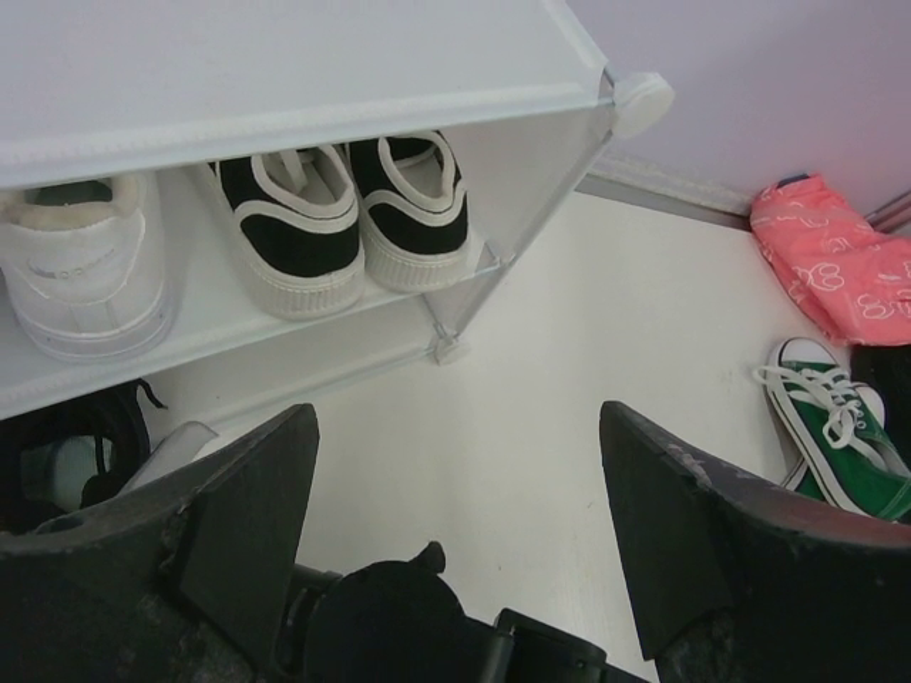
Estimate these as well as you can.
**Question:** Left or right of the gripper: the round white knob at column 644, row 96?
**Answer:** Right, as far as I can tell.

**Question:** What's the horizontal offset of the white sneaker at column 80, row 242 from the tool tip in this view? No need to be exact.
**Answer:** Roughly 6 inches left.

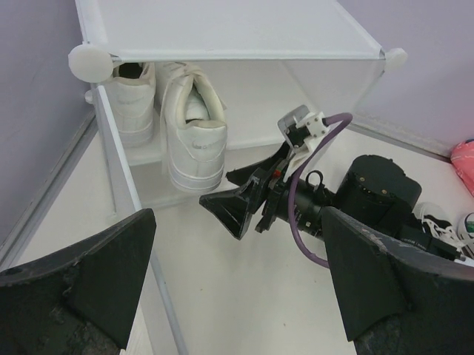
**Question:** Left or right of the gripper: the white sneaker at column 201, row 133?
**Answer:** Left, as far as I can tell.

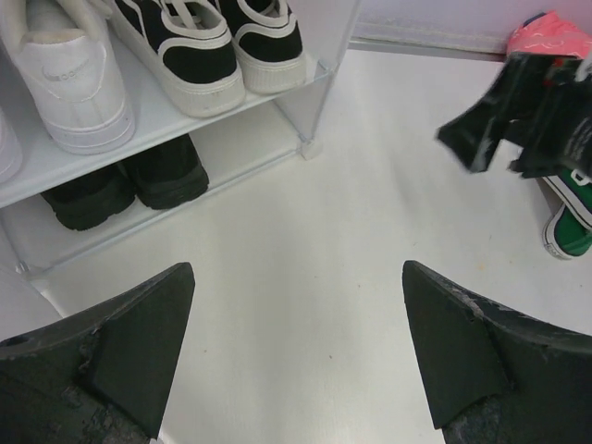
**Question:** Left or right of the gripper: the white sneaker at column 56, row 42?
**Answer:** Left, as far as I can tell.

